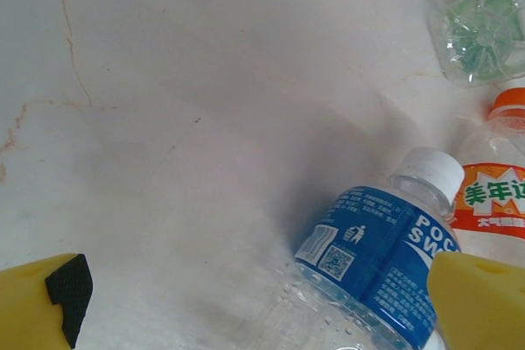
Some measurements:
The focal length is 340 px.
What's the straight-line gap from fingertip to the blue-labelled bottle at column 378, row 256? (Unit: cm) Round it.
6
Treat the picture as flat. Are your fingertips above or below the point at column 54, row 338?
Above
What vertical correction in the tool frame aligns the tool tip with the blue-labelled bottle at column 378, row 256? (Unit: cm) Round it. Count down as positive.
3
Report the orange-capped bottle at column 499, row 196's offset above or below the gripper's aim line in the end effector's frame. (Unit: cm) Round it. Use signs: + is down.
4
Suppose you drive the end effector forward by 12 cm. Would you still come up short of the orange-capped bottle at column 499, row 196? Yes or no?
No
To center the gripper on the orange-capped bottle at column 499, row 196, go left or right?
right
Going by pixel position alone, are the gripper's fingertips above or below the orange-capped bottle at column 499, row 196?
Below
